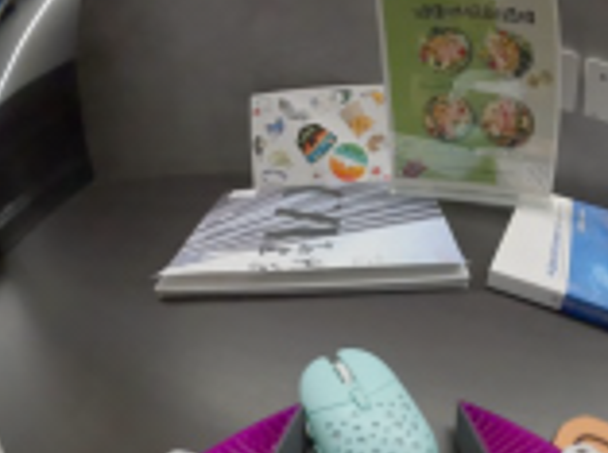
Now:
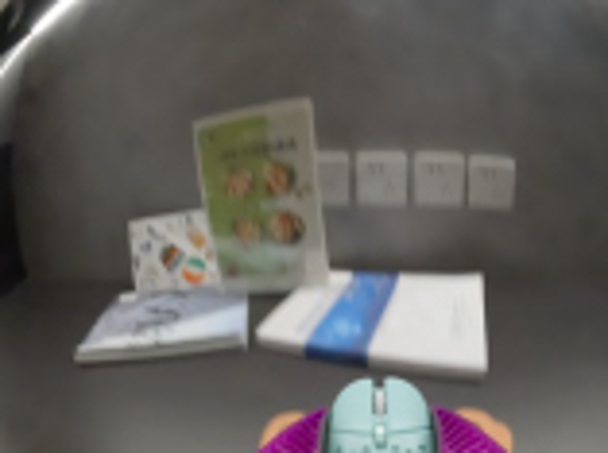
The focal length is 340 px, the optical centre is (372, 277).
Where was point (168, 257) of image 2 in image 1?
[309, 142]
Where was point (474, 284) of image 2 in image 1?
out of view
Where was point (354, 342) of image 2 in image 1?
out of view
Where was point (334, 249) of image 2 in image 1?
[545, 164]
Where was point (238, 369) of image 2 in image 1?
[467, 327]
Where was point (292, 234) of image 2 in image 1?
[515, 132]
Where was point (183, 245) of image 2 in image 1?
[335, 129]
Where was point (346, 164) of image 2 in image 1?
[576, 63]
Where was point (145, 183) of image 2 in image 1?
[277, 49]
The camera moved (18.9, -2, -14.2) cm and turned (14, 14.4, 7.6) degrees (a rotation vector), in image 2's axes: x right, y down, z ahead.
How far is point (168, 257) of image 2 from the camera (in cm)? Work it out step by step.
Match in image 1: (309, 142)
Lens distortion: too large to triangulate
Estimated depth: about 59.3 cm
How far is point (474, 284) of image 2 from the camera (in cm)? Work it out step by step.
Match in image 1: out of view, so can't triangulate
Estimated depth: about 54.7 cm
